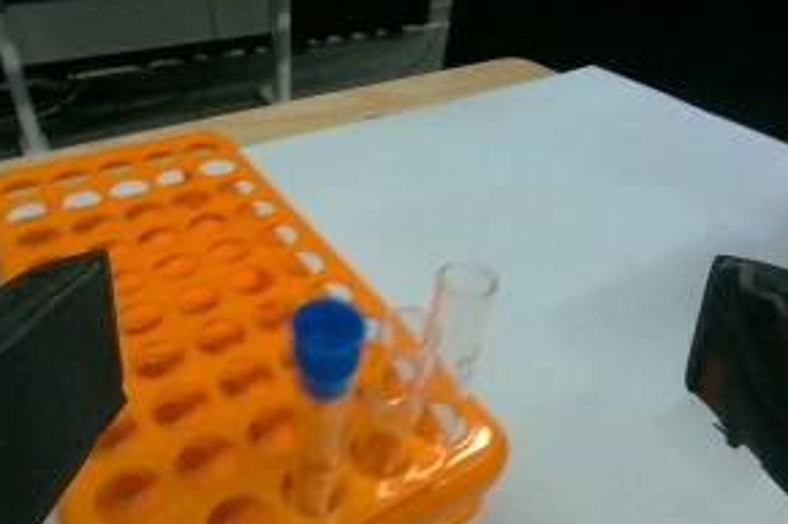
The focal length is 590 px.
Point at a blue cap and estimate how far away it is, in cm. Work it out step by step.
Position in the image: (324, 319)
Endpoints: (327, 300), (327, 400)
Span in the image = 400 - 300 = 100 px
Real span ≈ 2.3 cm
Distance from the camera = focal length × real span / span in the image = 590 × 2.3 / 100 = 13.6 cm
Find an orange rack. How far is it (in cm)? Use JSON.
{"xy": [177, 509], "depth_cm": 15.9}
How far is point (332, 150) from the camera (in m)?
0.425
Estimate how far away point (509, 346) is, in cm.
28.2
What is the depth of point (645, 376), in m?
0.271
